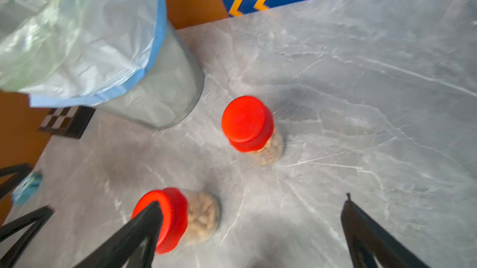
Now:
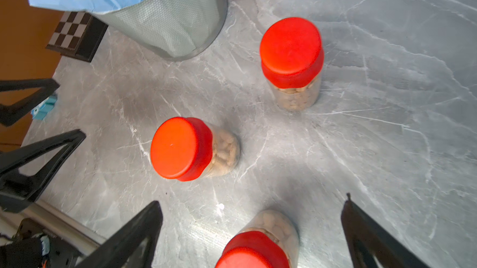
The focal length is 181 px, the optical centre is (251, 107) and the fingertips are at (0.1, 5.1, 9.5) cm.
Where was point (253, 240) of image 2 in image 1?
out of view
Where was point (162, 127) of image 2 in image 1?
[140, 202]
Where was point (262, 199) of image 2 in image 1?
[244, 262]
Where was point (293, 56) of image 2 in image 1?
[247, 127]
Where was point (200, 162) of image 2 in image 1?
[175, 233]
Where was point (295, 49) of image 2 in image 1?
[247, 121]
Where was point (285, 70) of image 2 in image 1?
[241, 139]
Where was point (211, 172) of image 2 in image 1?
[192, 239]
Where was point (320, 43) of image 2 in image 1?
[267, 114]
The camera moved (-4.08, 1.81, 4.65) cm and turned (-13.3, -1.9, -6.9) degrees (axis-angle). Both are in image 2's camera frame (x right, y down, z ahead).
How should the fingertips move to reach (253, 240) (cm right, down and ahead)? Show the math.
Match in image 1: out of view, so can't triangulate
Depth by eye ≈ 16.7 cm
Right of the camera ≈ 0.2 cm
Down from the camera ≈ 11.4 cm
From the fingertips = (right, down, depth) − fingertips = (0.2, 11.4, 16.7) − (0.1, 5.1, 9.5) = (0.1, 6.3, 7.2) cm
Between the fingers? no
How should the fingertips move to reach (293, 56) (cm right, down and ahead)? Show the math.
Match in image 1: (247, 127)
Lens distortion: small
With the camera's turn undone = (247, 127) rotated by (13.3, 1.9, 6.9) degrees = (253, 85)
Disparity in x = 253 − 293 = -40 px
Pixels from centre = 253 − 251 = 2 px
Depth = (focal length × move right − pixels from centre × move ahead) / disparity = (181 × (-4.08) − 2 × 4.65) / (-40) = (-738.48 − 9.3) / (-40) = -747.78 / (-40) = 18.7 cm
Right of the camera ≈ 4.4 cm
Down from the camera ≈ -4.9 cm
From the fingertips = (right, down, depth) − fingertips = (4.4, -4.9, 18.7) − (0.1, 5.1, 9.5) = (4.3, -10.0, 9.2) cm
Between the fingers? no
